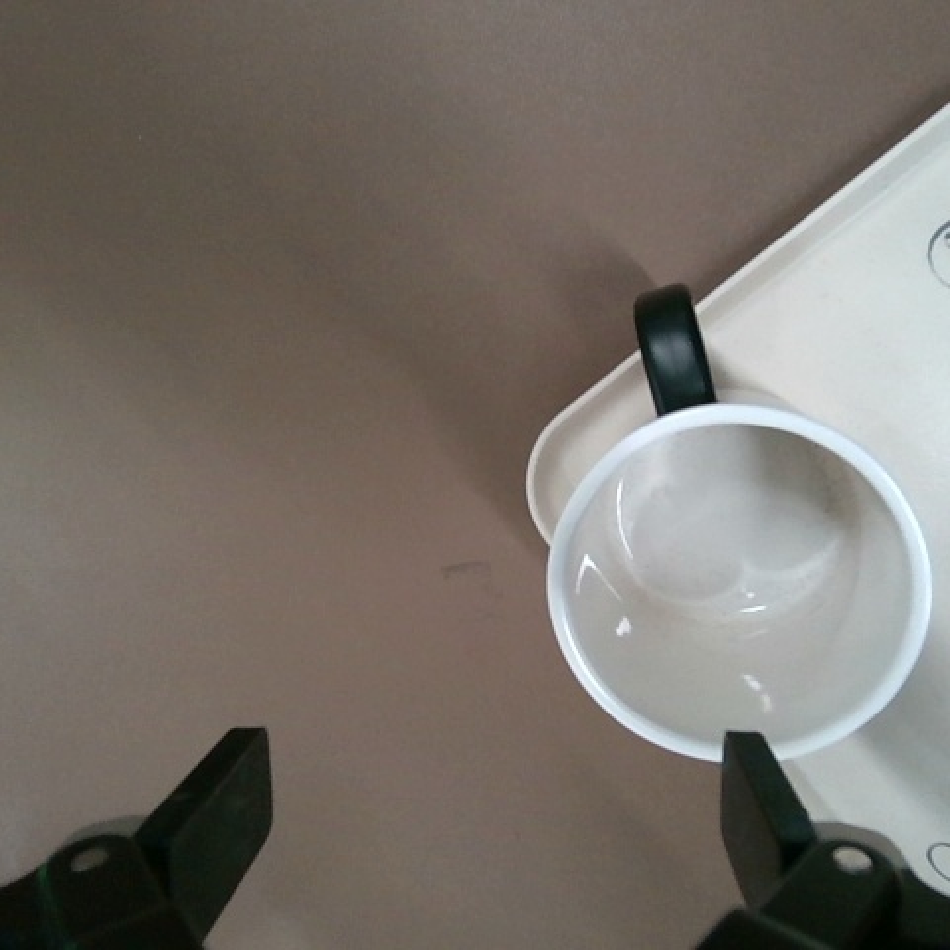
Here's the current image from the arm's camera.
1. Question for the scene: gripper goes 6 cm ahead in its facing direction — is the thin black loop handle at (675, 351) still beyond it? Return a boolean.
False
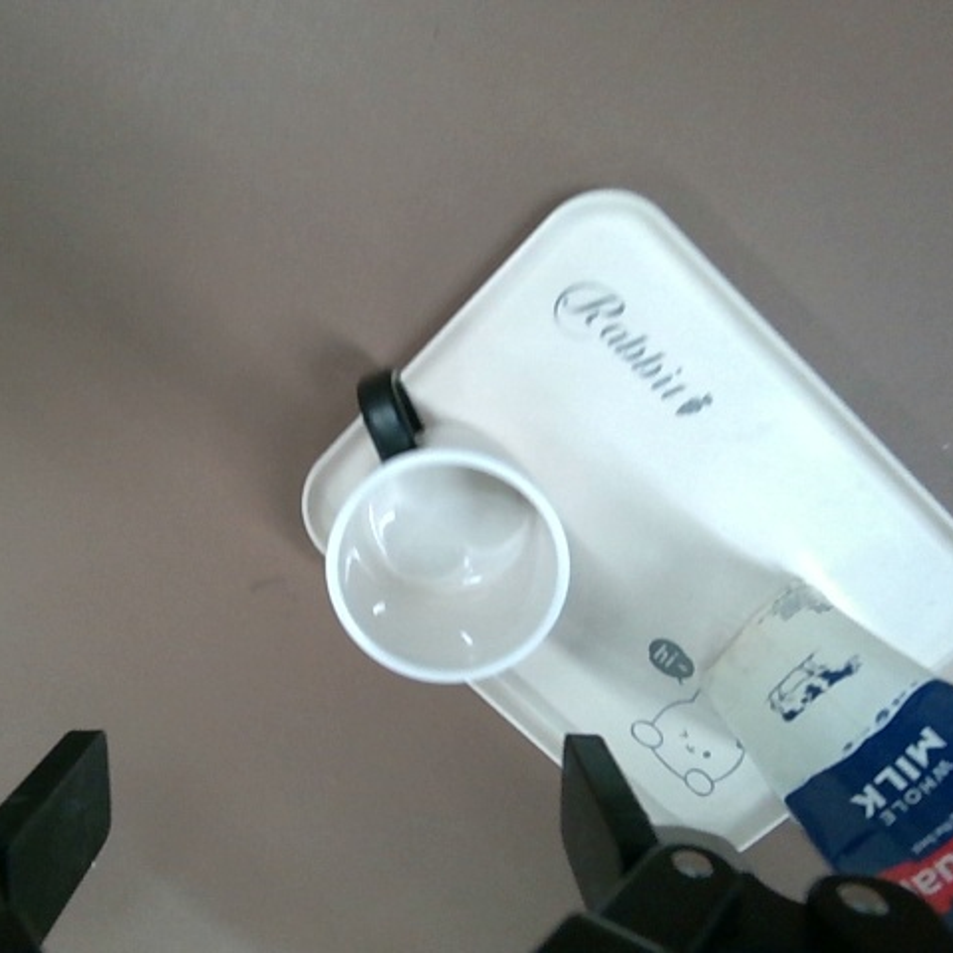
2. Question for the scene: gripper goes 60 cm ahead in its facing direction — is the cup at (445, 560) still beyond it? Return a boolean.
False
